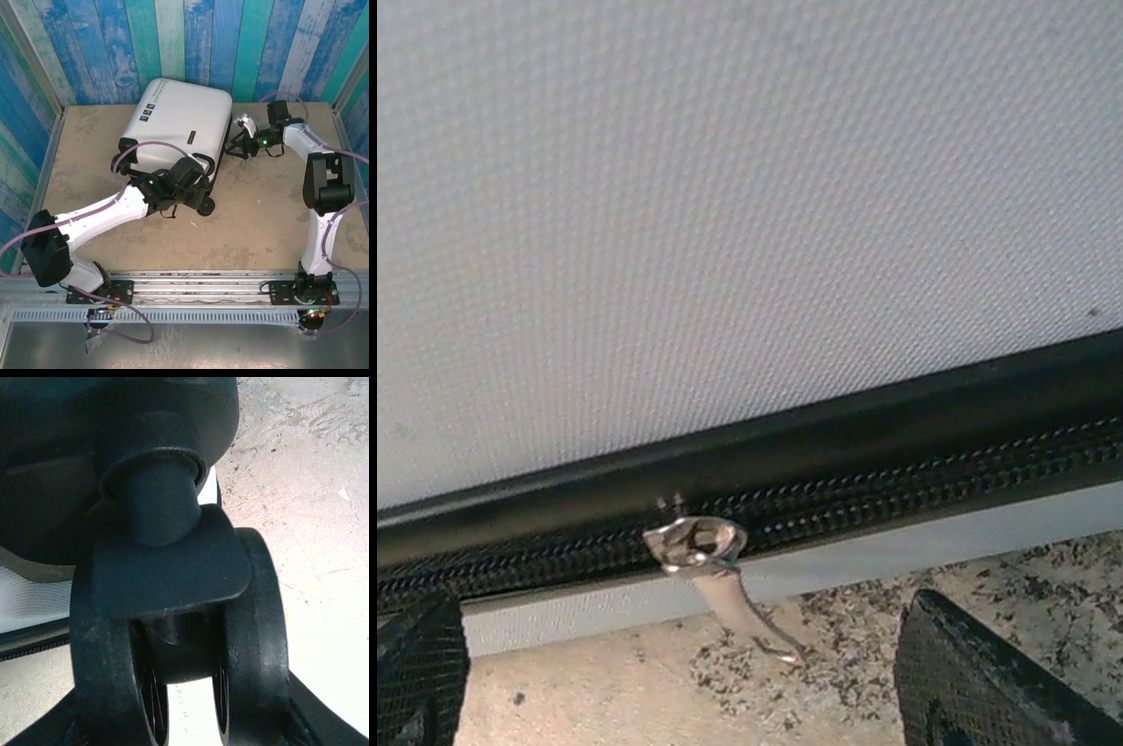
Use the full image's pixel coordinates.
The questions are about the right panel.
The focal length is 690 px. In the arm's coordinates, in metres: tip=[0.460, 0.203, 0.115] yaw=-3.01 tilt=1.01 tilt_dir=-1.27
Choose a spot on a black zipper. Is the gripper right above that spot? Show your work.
Black zipper: pixel (949, 477)
Where the gripper would land: (788, 696)
Error right in the image ≈ 0.042 m
Error up in the image ≈ 0.026 m
Image right, in the arm's axes = (cos(yaw), sin(yaw)) = (cos(-3.01), sin(-3.01)) = (-0.991, -0.131)
Image up, in the arm's axes = (-sin(yaw), cos(yaw)) = (0.131, -0.991)
Move = error right * image right + error up * image up = 0.042 * (-0.991, -0.131) + 0.026 * (0.131, -0.991) = (-0.038, -0.031) m
Target = tip + move = (0.460, 0.203) + (-0.038, -0.031) = (0.422, 0.172) m
Distance to move = sqrt((-0.038)^2 + (-0.031)^2) = 0.049 m
Lined up (within 0.02 m)? 0.049 >= 0.02, so no
